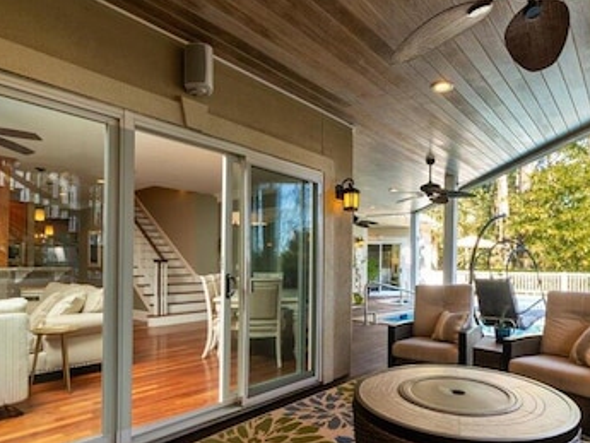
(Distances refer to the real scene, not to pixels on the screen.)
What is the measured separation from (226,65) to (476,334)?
10.8 ft

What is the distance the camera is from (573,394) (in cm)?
250

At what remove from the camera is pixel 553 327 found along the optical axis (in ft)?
10.1

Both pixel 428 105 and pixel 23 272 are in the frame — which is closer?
pixel 23 272

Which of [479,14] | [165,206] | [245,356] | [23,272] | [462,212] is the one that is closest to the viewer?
[479,14]

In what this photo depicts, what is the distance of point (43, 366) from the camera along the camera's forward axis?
3570 millimetres

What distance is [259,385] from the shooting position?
362 cm

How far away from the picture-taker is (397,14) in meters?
2.63

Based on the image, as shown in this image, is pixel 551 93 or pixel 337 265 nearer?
pixel 551 93

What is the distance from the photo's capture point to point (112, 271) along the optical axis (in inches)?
109

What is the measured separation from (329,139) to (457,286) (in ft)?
7.20

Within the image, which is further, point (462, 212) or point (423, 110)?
point (462, 212)

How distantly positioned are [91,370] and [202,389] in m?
0.99

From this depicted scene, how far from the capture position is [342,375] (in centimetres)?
432

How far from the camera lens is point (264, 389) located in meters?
3.64

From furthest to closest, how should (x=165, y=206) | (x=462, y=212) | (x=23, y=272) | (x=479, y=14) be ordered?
(x=462, y=212), (x=165, y=206), (x=23, y=272), (x=479, y=14)

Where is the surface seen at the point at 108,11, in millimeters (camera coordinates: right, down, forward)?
(-1142, -1317, 2821)

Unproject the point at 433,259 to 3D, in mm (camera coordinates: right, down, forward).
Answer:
(5716, 1574, 15078)

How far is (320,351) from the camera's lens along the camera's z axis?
4.13m

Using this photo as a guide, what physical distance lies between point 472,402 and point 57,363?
358 centimetres

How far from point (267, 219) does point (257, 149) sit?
68 cm

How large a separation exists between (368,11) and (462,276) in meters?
10.2

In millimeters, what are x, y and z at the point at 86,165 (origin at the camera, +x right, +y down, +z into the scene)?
(-1401, -365, 2996)
